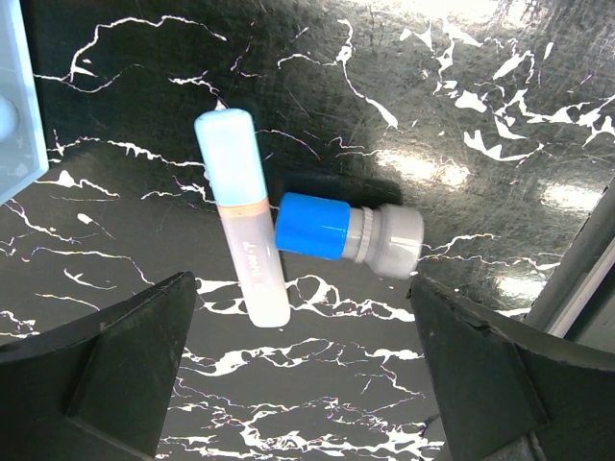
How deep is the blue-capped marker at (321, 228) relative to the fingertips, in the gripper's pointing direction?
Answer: About 2.7 cm, forward only.
